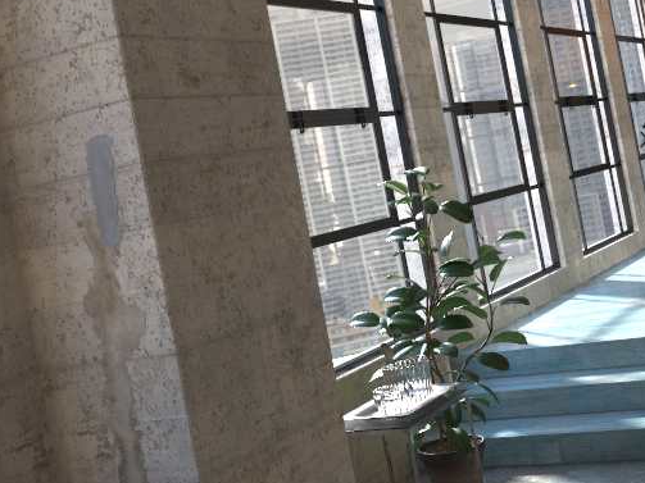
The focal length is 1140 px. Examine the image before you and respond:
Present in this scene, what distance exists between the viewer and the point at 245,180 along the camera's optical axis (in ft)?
13.1

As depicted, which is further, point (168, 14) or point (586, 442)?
point (586, 442)

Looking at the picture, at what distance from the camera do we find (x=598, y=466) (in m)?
5.41

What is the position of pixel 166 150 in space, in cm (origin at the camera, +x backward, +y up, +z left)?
(-362, 29, 50)

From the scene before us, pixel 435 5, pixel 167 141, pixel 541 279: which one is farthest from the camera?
pixel 541 279

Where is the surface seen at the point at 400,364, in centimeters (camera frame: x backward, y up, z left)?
(-496, -53, -34)

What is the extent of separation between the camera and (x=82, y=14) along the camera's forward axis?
355 centimetres

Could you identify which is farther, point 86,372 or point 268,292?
point 268,292

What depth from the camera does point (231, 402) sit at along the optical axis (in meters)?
3.74

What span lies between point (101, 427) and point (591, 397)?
2952mm

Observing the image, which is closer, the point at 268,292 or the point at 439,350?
the point at 268,292

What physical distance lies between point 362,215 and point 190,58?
7.89 feet

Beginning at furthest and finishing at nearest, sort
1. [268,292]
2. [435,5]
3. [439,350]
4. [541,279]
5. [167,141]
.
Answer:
[541,279] > [435,5] > [439,350] > [268,292] > [167,141]

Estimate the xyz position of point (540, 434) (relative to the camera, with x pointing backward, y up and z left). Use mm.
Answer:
(-5604, -941, -1064)

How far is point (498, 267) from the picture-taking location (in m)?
5.13

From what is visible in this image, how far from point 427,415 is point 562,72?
5591mm

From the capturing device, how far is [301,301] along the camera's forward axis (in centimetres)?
420

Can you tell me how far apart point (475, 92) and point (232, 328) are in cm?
434

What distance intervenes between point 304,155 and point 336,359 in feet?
3.33

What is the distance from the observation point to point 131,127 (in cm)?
352

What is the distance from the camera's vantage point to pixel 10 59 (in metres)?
3.72

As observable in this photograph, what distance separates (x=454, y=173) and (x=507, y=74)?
1595mm

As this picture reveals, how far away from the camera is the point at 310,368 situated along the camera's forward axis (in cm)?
419
